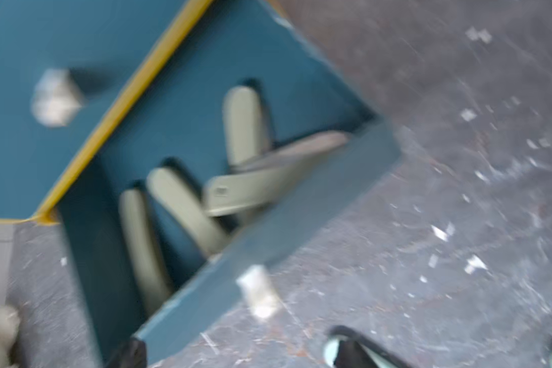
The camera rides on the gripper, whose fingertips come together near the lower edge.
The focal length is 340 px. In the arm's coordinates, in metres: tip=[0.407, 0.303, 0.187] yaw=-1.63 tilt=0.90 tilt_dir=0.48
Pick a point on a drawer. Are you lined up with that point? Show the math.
Drawer: at (241, 46)
Where the gripper would land if lowered vertically: (383, 301)
Offset right in the picture ≈ -0.058 m
Offset up in the picture ≈ 0.155 m
Picture right, in the arm's axes = (cos(yaw), sin(yaw)) = (cos(-1.63), sin(-1.63)) = (-0.059, -0.998)
Picture up, in the arm's axes = (-sin(yaw), cos(yaw)) = (0.998, -0.059)
Move = offset right × picture right + offset up × picture up = -0.058 × (-0.059, -0.998) + 0.155 × (0.998, -0.059) = (0.158, 0.049) m
Target = tip + move = (0.407, 0.303) + (0.158, 0.049) = (0.565, 0.352) m
Length of the move = √(0.158² + 0.049²) = 0.165 m
Lined up (within 0.02 m)? 0.165 ≥ 0.02, so no
